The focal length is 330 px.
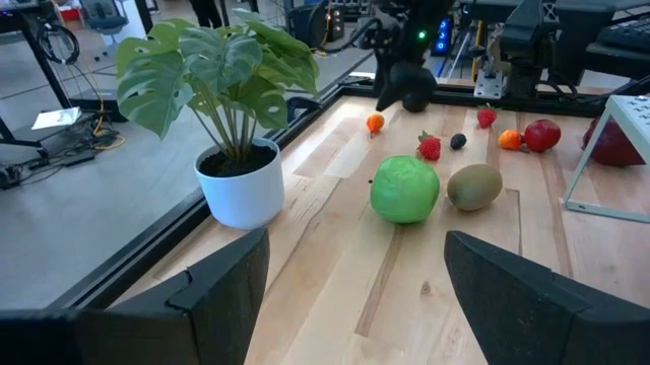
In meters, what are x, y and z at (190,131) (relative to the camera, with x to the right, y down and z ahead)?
(-1.151, -0.458, 2.747)

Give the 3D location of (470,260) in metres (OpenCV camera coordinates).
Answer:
(0.039, 0.020, 0.090)

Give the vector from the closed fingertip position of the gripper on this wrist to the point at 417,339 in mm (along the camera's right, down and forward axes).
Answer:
(65, 109, 164)

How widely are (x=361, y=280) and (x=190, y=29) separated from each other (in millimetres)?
275

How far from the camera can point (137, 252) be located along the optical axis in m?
0.351

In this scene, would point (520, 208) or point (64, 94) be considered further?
point (64, 94)

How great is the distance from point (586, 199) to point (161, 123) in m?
0.481

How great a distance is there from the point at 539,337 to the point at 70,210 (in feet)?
7.982

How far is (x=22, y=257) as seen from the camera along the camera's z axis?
162.9cm

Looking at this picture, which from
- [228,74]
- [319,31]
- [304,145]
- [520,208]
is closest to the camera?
[228,74]

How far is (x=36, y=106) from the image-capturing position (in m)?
3.163

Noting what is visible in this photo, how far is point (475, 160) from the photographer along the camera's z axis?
19.50 inches

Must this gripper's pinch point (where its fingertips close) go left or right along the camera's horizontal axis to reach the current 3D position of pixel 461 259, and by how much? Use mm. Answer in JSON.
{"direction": "right", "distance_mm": 29}

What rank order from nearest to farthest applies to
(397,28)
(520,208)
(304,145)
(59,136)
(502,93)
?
(520,208) → (397,28) → (304,145) → (502,93) → (59,136)

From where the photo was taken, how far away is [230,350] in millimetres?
76

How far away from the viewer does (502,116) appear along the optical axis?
0.616 meters

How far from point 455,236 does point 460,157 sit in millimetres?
443

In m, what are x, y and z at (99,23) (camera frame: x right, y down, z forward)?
(-3.499, -2.483, 4.971)

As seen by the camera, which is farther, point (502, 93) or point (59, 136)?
point (59, 136)

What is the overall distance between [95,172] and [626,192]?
107.67 inches

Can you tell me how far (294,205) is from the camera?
432 mm

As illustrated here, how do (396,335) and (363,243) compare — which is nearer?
(396,335)

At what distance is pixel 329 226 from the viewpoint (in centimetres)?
39.4

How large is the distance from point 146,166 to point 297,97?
2.046 meters

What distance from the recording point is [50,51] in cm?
249.7

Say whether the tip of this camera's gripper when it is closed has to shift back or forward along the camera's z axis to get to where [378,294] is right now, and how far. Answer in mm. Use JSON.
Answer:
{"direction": "forward", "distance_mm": 202}

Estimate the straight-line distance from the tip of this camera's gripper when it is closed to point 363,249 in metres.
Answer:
0.257
